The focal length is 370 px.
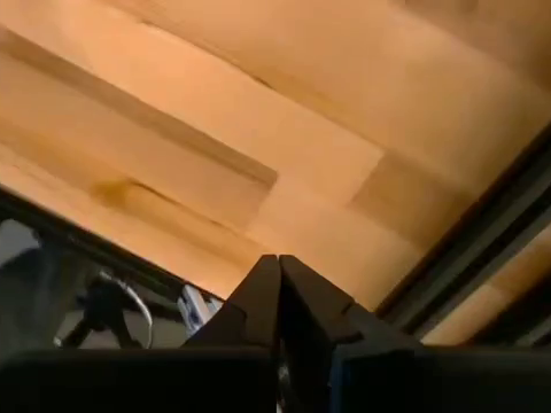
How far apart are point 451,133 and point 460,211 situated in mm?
41

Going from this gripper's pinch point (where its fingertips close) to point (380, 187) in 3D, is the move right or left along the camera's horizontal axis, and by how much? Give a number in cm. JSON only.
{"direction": "right", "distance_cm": 5.1}

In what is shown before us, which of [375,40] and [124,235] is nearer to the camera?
[375,40]

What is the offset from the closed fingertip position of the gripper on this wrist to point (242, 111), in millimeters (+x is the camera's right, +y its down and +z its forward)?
(-18, -65, 70)

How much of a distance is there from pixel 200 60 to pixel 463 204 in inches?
5.71

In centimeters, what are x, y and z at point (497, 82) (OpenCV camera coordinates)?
(9.3, -5.2, 16.3)

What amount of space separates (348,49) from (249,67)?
44 millimetres

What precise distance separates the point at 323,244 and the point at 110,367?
18.2 centimetres

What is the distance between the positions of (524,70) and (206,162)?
146 mm

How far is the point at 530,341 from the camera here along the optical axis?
0.668 ft

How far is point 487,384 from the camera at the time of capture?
3.6cm

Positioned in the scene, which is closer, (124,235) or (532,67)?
(532,67)

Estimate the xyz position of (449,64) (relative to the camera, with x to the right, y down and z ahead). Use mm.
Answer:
(72, -59, 162)

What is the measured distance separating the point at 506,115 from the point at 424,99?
0.117ft

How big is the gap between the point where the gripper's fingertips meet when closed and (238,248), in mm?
111

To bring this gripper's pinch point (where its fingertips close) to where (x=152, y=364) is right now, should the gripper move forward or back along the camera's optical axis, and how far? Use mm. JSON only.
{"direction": "back", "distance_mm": 76}

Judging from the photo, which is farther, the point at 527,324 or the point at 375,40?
the point at 527,324

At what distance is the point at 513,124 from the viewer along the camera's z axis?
171mm

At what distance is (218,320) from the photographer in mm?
66

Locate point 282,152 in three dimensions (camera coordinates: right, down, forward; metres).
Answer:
(0.003, -0.027, 0.187)

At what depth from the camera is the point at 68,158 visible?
0.658ft

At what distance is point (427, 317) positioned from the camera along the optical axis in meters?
0.213

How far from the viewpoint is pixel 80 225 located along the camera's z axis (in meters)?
0.221

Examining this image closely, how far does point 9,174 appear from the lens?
209 millimetres

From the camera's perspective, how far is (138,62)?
0.569 ft
